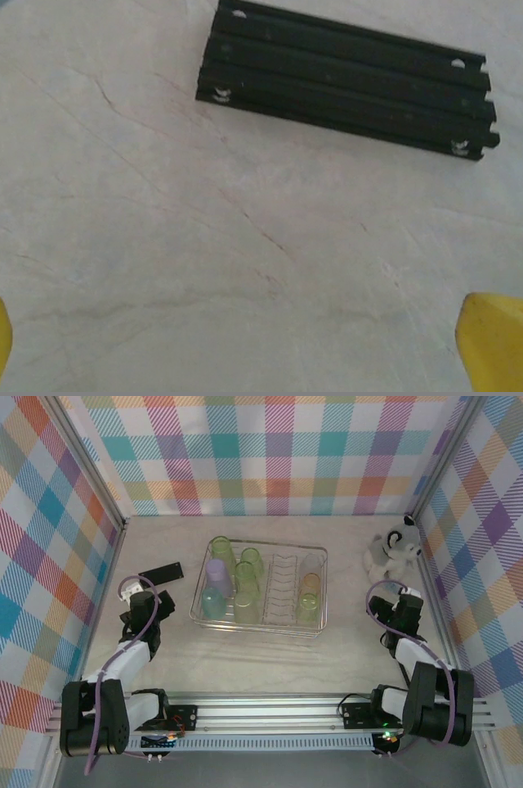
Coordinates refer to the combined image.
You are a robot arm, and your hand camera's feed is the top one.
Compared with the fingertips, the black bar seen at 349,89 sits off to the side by 6 centimetres right.
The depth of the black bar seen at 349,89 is 22 centimetres.
